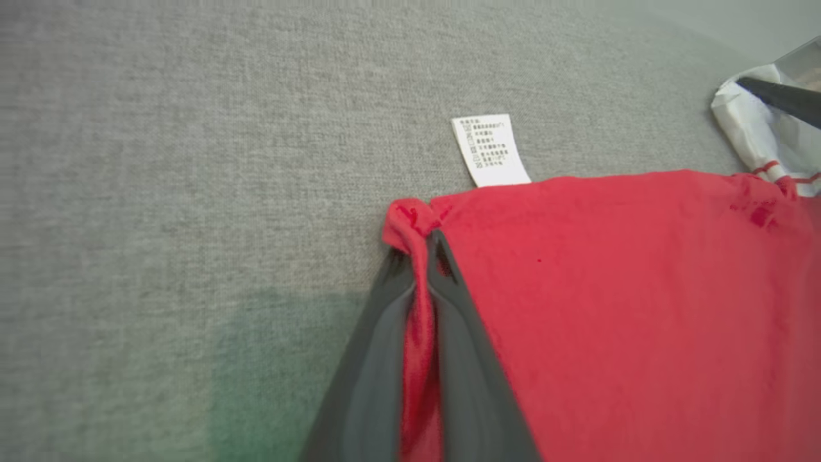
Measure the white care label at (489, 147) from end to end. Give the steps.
Actual span ≈ 3.1 cm
Endpoints: (478, 115), (502, 185)
Span in pixels = sqrt((502 - 478)^2 + (185 - 115)^2) = 74 px
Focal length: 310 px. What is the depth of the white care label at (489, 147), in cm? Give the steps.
Depth = focal length * actual span / span in pixels = 310 * 3.1 / 74 = 13.0 cm
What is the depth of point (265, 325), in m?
0.08
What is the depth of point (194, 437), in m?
0.07
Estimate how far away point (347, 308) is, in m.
0.09
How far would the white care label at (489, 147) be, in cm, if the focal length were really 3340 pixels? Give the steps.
Depth = focal length * actual span / span in pixels = 3340 * 3.1 / 74 = 139.9 cm
